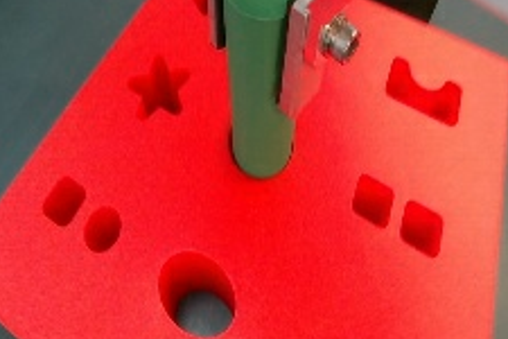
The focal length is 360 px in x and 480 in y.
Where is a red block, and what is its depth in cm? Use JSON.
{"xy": [369, 263], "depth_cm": 16.4}
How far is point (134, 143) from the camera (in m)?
0.192
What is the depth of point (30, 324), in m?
0.153
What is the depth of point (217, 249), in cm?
16.7
